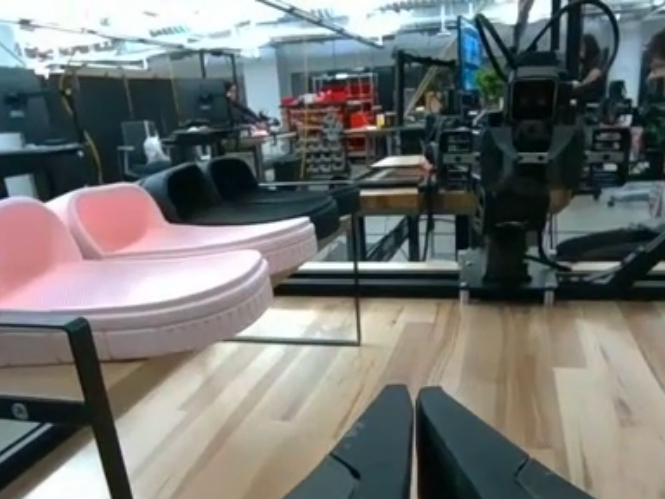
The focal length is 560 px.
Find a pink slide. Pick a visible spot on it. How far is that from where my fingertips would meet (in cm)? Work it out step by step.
Where the fingertips would meet: pixel (421, 415), depth ≈ 11.0 cm
Pink slide: pixel (116, 224), depth ≈ 36.5 cm
Forward = object depth - fingertip depth = 36.5 - 11.0 = 25.5 cm
Right of the fingertips ≈ -17.5 cm
Down from the fingertips ≈ -7.9 cm
Total distance = √(forward² + right² + down²) = √(25.5² + (-17.5)² + (-7.9)²) = 31.9 cm
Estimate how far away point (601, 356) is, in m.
0.574
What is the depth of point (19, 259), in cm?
29.0
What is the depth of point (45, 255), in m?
0.307
